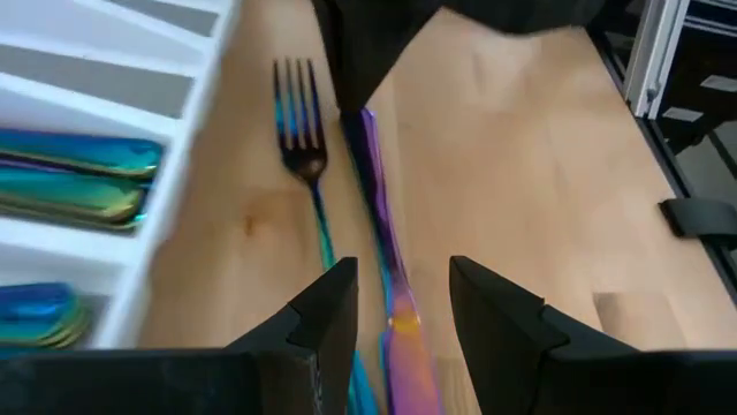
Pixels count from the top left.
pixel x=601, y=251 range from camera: 20.3 cm
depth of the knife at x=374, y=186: 19.1 cm
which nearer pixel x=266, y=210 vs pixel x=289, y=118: Pixel x=266, y=210
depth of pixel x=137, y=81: 18.9 cm
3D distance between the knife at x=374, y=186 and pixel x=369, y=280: 5.1 cm
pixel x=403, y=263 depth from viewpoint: 17.3 cm
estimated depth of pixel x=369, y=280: 16.6 cm
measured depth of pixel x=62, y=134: 15.8 cm
